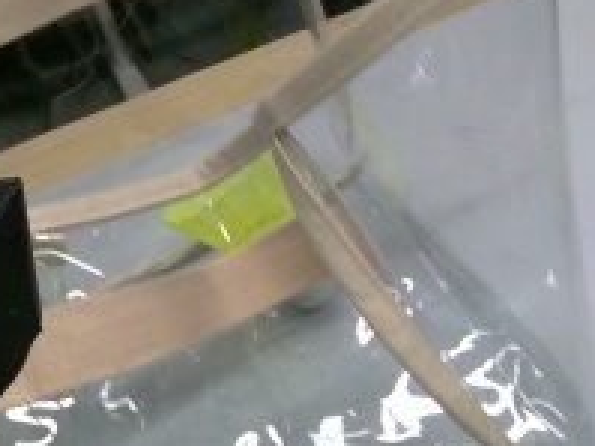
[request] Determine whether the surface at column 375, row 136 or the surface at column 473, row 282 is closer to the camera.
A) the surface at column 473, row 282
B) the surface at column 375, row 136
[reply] A
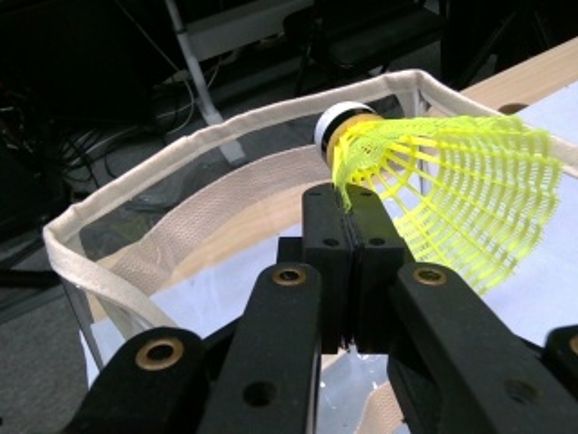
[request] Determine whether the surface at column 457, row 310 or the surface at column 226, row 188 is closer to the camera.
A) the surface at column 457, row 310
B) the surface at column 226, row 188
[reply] A
